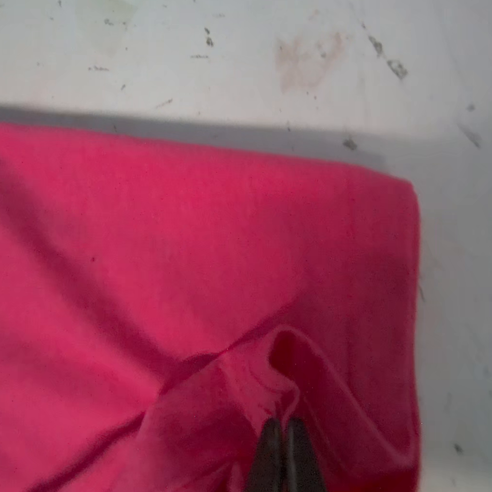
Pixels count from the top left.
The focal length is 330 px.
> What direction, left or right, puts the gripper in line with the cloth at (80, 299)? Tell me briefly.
From what I can see, left.
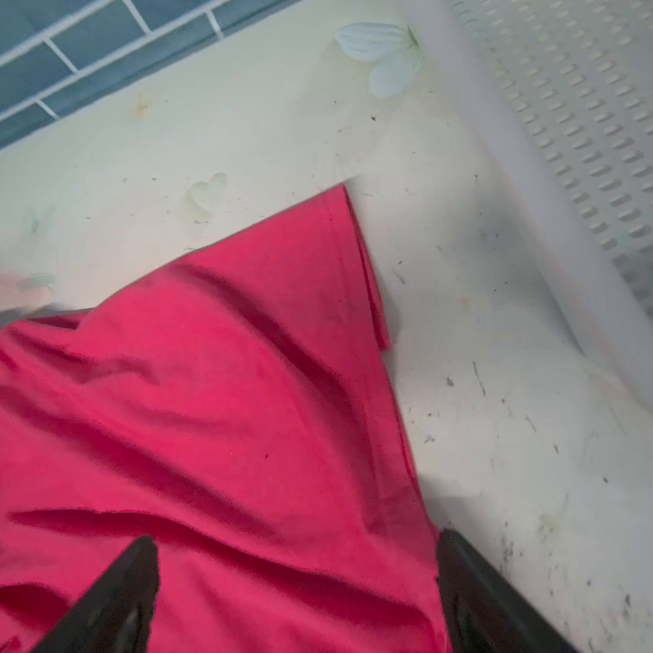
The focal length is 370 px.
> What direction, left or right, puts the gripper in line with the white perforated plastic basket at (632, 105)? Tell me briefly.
From what I can see, right.
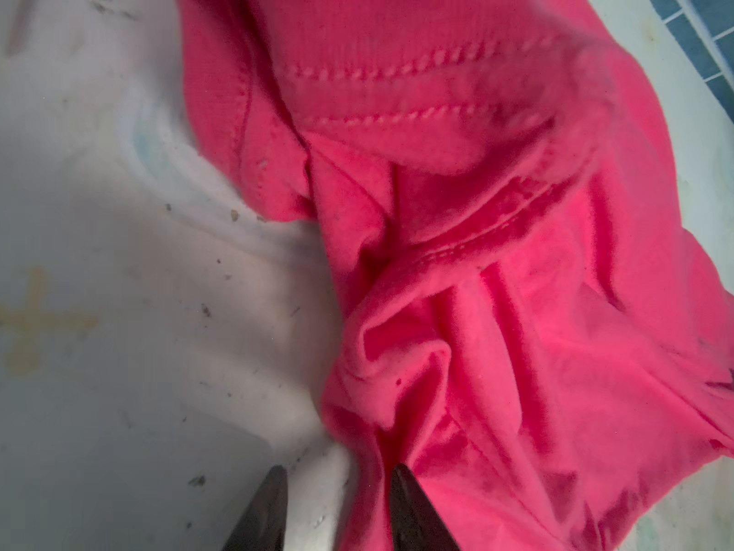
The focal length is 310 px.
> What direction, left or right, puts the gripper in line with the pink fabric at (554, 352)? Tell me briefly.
From what I can see, right.
